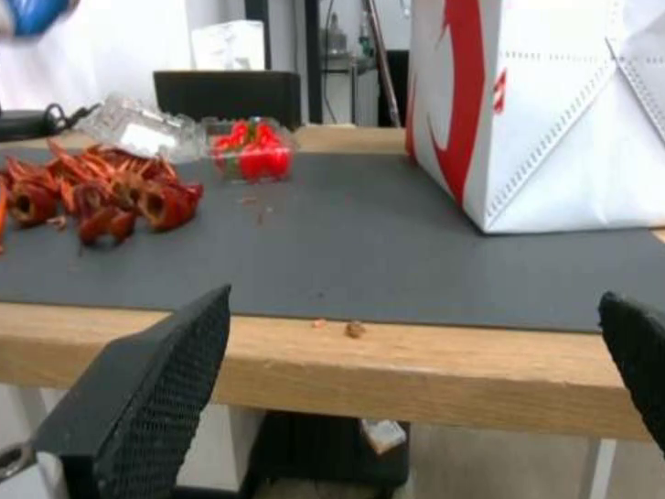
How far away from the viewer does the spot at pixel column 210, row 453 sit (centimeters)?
119.0 cm.
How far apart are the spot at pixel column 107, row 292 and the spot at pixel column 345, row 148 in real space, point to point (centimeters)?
43.8 cm.
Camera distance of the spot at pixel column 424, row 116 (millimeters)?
441 mm.
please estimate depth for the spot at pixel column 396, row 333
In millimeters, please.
219 mm.
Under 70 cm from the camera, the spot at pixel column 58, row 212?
Yes.
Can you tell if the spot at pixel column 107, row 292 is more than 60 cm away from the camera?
No.
